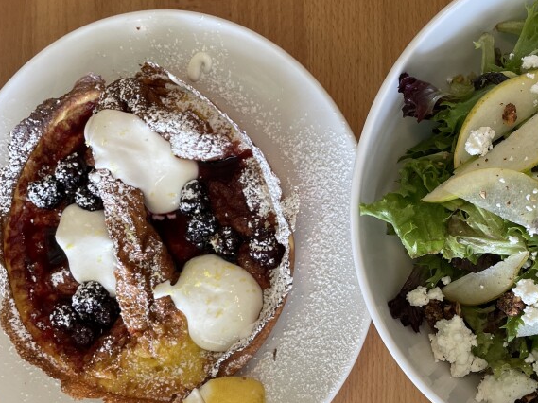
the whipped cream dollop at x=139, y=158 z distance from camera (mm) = 490
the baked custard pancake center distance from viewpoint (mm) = 491
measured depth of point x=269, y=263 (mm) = 499
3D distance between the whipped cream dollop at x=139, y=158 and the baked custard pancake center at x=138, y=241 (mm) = 42
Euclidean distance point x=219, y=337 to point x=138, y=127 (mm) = 115
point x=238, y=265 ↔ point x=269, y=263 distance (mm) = 17
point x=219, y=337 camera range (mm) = 501
